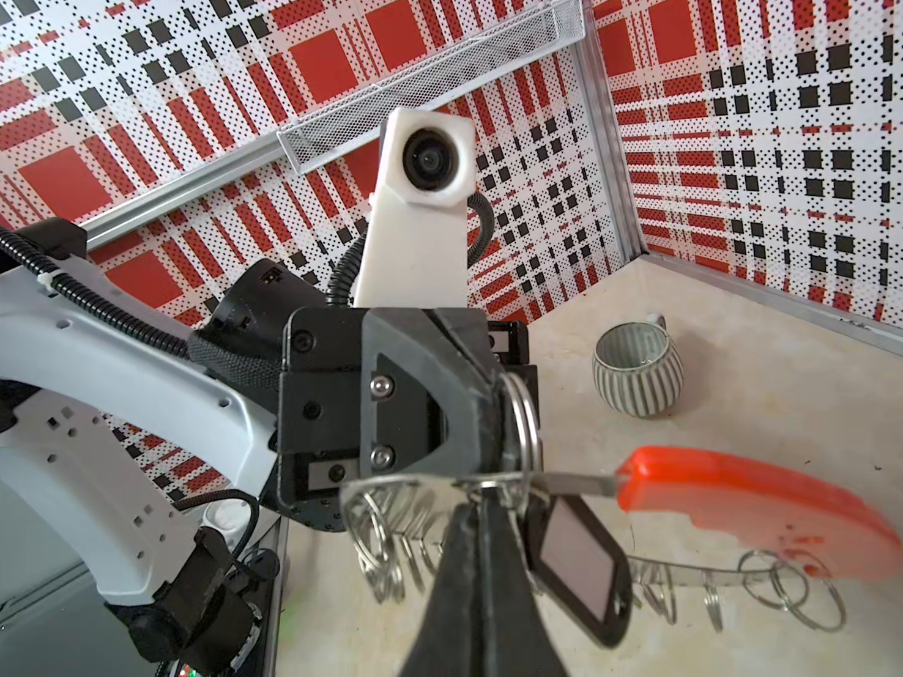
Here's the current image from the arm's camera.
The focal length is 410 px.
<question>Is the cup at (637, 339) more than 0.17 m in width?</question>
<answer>Nope.</answer>
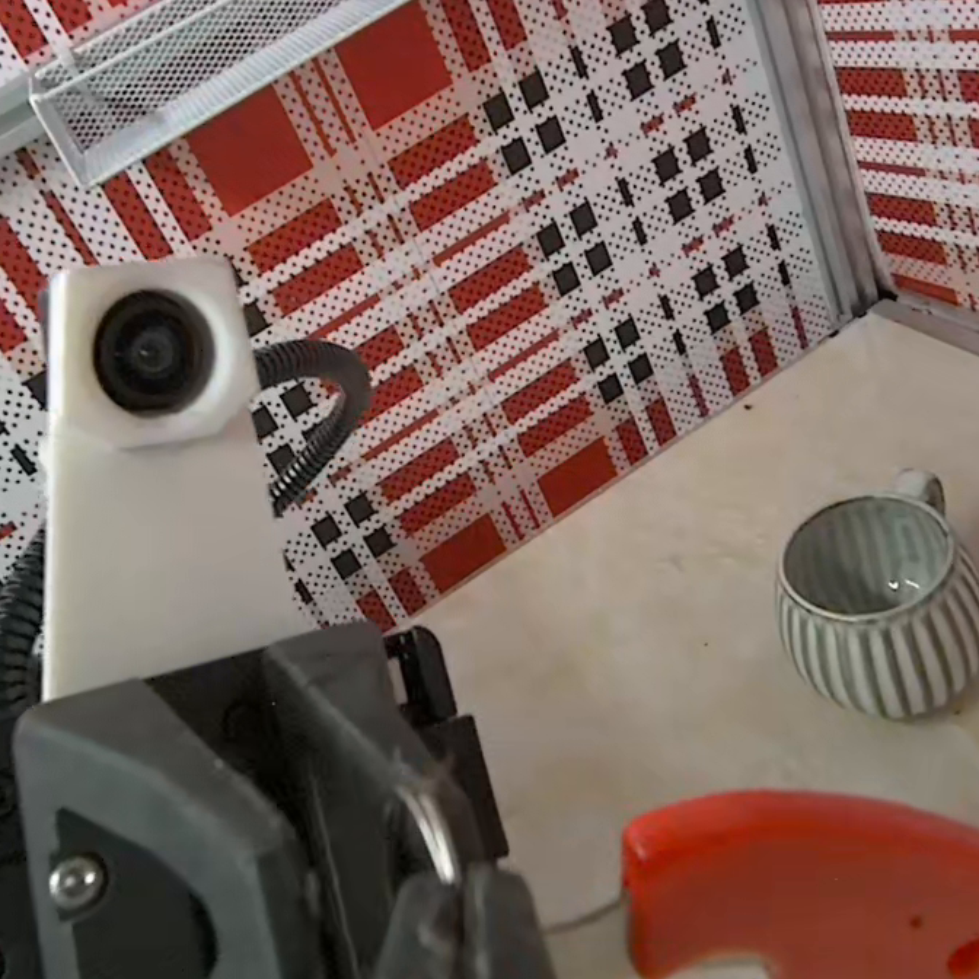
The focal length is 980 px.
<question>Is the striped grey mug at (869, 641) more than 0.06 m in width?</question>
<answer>Yep.</answer>
